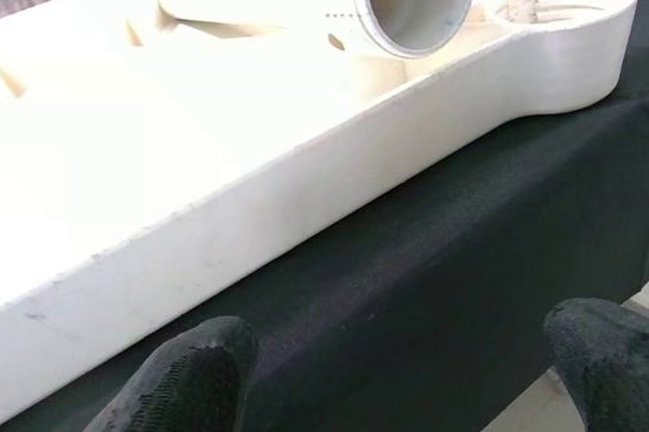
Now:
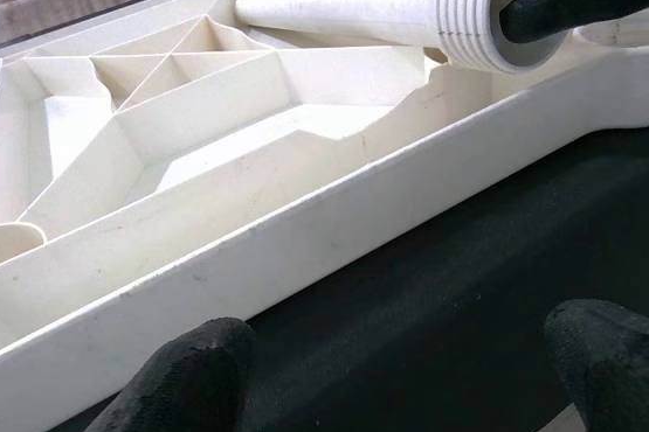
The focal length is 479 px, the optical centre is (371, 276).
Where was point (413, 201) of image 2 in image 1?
[303, 211]
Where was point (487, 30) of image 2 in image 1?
[367, 10]
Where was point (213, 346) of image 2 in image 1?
on the gripper
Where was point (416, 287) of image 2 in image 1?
[316, 308]
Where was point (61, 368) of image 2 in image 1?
out of view
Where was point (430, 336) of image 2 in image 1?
[331, 363]
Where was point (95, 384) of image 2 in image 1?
out of view
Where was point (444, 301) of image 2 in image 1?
[347, 322]
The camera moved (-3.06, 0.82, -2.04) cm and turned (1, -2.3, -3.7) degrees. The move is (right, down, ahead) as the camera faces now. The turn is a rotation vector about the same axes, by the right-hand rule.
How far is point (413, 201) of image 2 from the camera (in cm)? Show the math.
Match in image 1: (303, 211)
Lens distortion: small
Corrected for the turn = (303, 211) rotated by (-1, 2.3, 3.7) degrees = (327, 216)
Shift in x = 327 - 413 = -86 px
Pixels from centre = 327 - 371 = -44 px
Depth = (focal length · move right - pixels from centre · move ahead) / shift = (479 · (-3.06) - (-44) · (-2.04)) / (-86) = (-1465.74 - 89.76) / (-86) = -1555.5 / (-86) = 18.1 cm
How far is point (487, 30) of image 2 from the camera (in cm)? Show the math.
Match in image 1: (367, 10)
Lens distortion: small
Corrected for the turn = (367, 10) rotated by (-1, 2.3, 3.7) degrees = (403, 21)
Shift in x = 403 - 487 = -84 px
Pixels from centre = 403 - 371 = 32 px
Depth = (focal length · move right - pixels from centre · move ahead) / shift = (479 · (-3.06) - 32 · (-2.04)) / (-84) = (-1465.74 - (-65.28)) / (-84) = -1400.46 / (-84) = 16.7 cm
